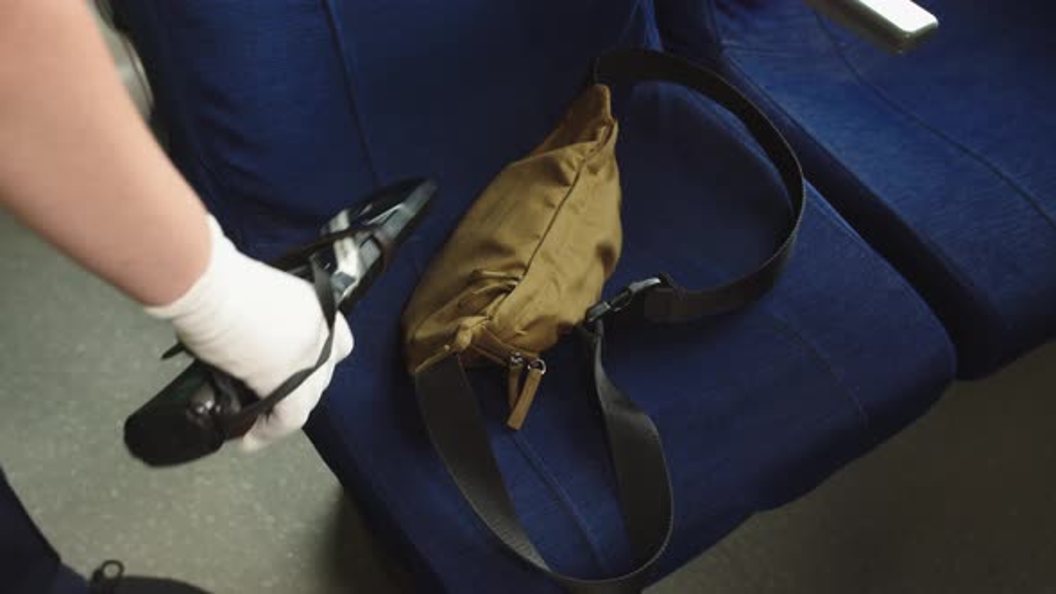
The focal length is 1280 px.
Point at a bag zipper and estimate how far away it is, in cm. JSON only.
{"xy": [525, 389], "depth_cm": 90.4}
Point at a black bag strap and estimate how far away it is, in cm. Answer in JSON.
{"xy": [766, 138], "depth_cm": 103.9}
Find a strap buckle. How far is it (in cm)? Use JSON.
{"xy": [621, 299], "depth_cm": 93.8}
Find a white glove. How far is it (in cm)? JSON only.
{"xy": [258, 333], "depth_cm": 75.2}
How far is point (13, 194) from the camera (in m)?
0.643
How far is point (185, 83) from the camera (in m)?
0.894
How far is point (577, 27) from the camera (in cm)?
104.0
